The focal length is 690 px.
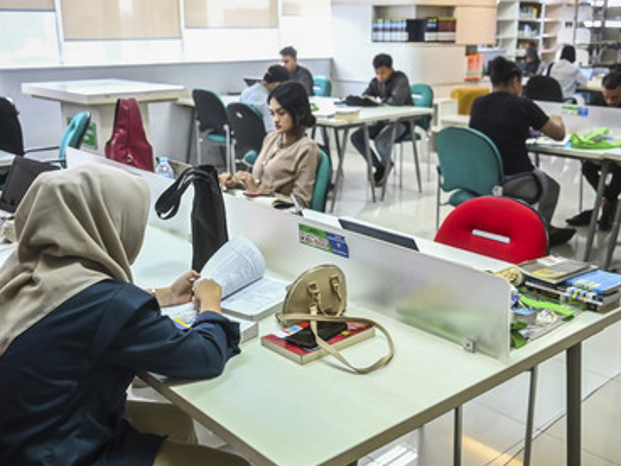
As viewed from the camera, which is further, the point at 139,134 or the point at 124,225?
the point at 139,134

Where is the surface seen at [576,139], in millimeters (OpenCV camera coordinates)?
(1740, -613, 4446)

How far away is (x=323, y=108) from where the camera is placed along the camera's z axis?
235 inches

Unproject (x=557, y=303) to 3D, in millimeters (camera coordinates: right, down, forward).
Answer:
(684, 194, 1889)

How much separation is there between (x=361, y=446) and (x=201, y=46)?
7.24 meters

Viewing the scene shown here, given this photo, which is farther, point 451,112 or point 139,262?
point 451,112

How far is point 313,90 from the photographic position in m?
7.26

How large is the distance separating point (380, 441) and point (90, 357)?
0.59 m

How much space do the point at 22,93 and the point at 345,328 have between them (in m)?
5.67

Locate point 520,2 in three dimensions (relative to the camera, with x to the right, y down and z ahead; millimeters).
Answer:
(4174, -4576, 13506)

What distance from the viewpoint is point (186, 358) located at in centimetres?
148

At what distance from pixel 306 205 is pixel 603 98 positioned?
3.52m

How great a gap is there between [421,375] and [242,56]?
7.23 m

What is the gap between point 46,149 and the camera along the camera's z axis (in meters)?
6.76

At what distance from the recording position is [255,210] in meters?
2.31

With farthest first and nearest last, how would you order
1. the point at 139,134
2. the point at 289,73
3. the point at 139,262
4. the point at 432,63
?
1. the point at 432,63
2. the point at 289,73
3. the point at 139,134
4. the point at 139,262

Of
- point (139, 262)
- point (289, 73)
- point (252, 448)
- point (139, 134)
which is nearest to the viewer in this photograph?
point (252, 448)

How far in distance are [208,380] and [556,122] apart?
3.47 m

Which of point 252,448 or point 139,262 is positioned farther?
point 139,262

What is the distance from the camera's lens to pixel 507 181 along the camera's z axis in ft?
13.6

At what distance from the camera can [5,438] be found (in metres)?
1.36

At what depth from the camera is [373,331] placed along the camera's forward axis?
1784 millimetres

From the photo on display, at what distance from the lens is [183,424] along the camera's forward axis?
1.89 metres
